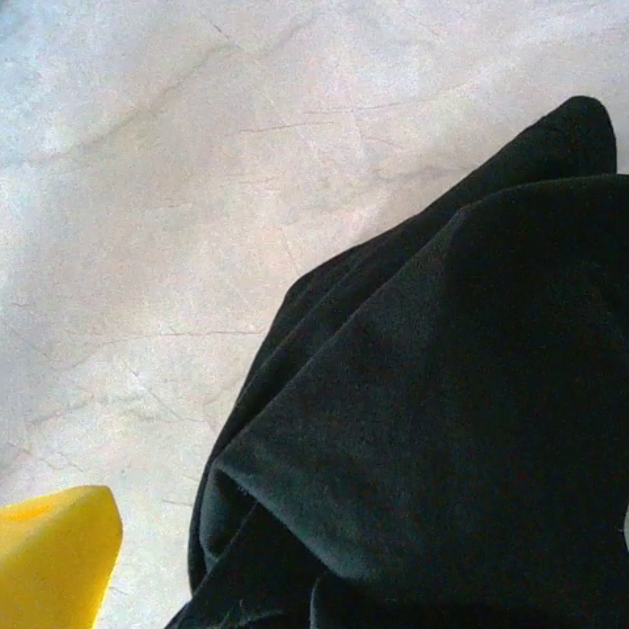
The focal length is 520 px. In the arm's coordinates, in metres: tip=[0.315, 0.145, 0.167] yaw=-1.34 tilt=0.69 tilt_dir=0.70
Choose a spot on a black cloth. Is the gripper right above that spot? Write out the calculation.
Black cloth: at (465, 392)
Where the gripper would land: (439, 467)
Gap right in the image ≈ 0.007 m
Gap up in the image ≈ 0.021 m
Image right, in the arm's axes = (cos(yaw), sin(yaw)) = (cos(-1.34), sin(-1.34)) = (0.229, -0.973)
Image up, in the arm's axes = (-sin(yaw), cos(yaw)) = (0.973, 0.229)
Move = gap right × image right + gap up × image up = 0.007 × (0.229, -0.973) + 0.021 × (0.973, 0.229) = (0.022, -0.002) m
New position = tip + move = (0.315, 0.145) + (0.022, -0.002) = (0.337, 0.143) m
Length of the move = √(0.022² + (-0.002)²) = 0.022 m
Lined up (within 0.02 m)? 0.022 ≥ 0.02, so no
